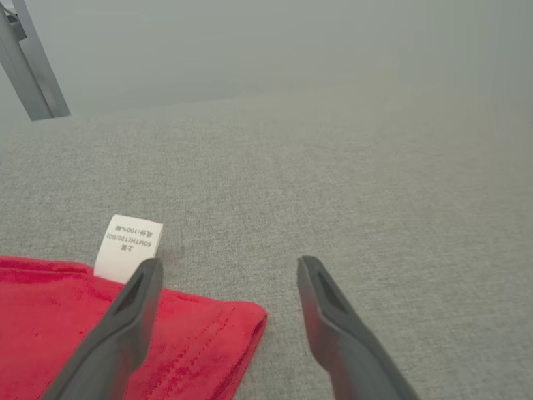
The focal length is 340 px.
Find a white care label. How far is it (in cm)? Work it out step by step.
Location: (131, 242)
Edge pixels: (118, 281), (136, 218)
Size in the image = sqrt((136 - 118)^2 + (281 - 218)^2) = 66 px
True size: about 3.0 cm
Depth = focal length * true size / size in the image = 340 * 3.0 / 66 = 15.5 cm
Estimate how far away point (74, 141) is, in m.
0.28
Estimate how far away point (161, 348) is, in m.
0.12
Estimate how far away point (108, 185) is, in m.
0.23
